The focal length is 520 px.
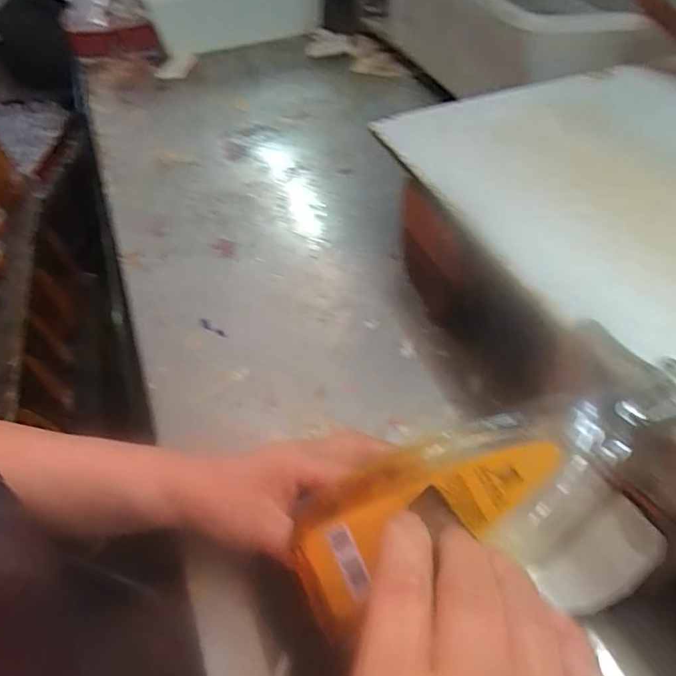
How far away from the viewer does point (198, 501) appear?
12.59 inches

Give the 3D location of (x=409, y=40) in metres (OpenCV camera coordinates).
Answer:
(0.126, -0.522, 0.949)

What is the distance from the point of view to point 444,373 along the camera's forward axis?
0.489 m

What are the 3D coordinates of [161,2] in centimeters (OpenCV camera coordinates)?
(-35.7, -67.7, 109.6)

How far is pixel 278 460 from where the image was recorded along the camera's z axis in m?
0.328

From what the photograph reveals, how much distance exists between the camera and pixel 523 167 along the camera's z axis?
0.499 m

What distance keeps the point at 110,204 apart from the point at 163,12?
631 mm

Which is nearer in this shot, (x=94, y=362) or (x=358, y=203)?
(x=358, y=203)

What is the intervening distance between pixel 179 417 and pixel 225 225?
29.9 cm

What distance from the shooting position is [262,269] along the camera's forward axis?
24.00 inches

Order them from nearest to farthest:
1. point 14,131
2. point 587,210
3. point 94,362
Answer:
point 587,210 < point 94,362 < point 14,131

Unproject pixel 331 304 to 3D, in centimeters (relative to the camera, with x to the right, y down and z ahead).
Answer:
(-0.7, -3.5, 56.9)

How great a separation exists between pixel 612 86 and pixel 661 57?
3.23 inches

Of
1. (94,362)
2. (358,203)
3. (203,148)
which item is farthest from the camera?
(94,362)

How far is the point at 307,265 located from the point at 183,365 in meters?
0.190

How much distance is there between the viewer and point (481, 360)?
48.6 centimetres

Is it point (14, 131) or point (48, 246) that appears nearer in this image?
point (48, 246)

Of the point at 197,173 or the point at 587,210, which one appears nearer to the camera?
the point at 587,210

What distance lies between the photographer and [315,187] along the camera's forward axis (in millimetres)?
729

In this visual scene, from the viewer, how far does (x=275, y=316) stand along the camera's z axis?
0.559 m

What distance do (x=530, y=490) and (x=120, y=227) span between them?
1.964 ft

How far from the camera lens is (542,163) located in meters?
0.499

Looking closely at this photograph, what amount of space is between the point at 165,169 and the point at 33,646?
662mm
